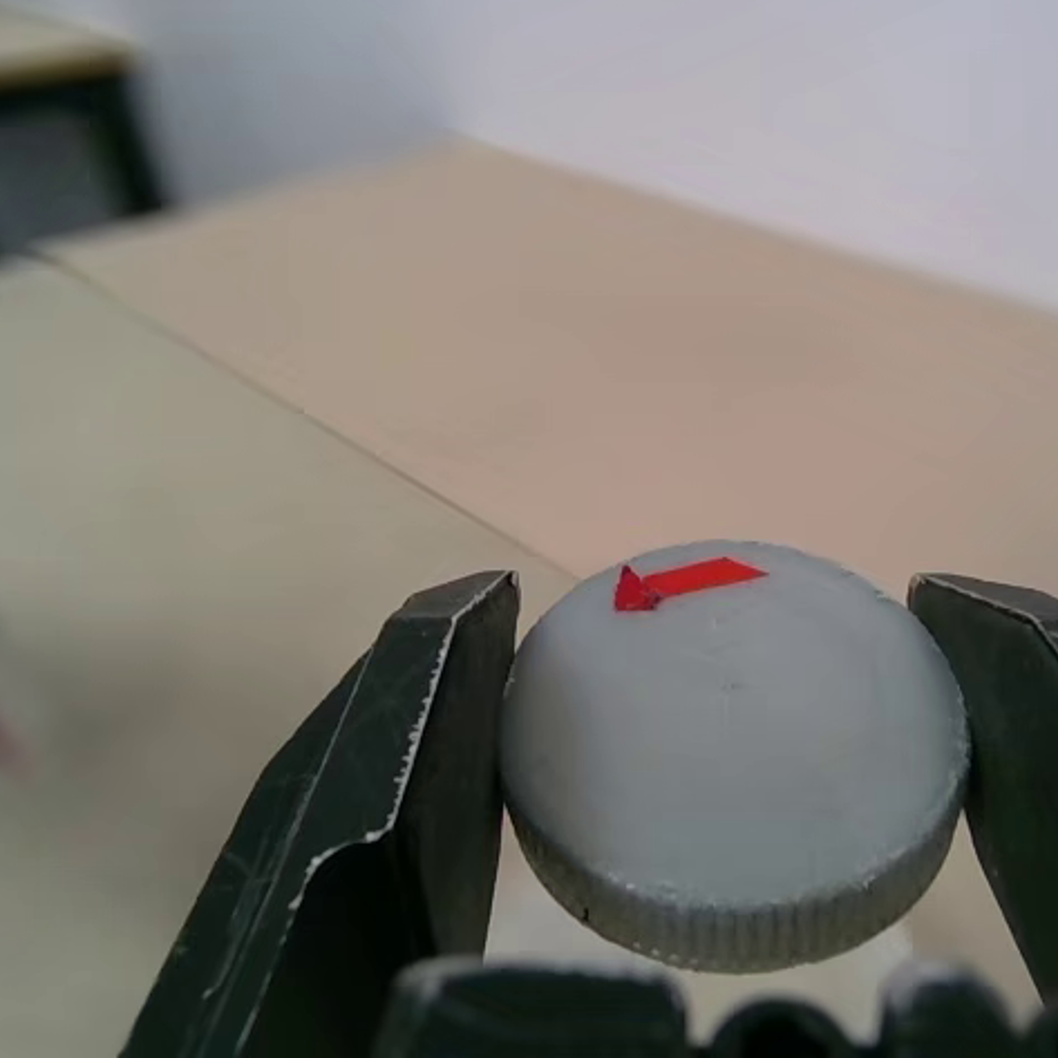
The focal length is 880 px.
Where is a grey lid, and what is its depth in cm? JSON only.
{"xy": [734, 761], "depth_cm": 8.0}
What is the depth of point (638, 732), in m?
0.083
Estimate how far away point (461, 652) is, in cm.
7.6
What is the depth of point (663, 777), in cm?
7.9
